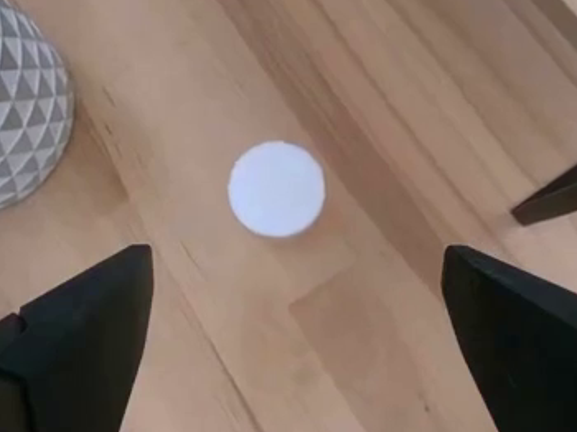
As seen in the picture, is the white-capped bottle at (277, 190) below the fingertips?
No.
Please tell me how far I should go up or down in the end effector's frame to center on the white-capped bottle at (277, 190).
Down: 3.9 cm.
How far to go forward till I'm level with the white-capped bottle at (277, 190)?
About 13.4 cm.
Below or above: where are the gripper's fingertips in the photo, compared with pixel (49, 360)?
Above.
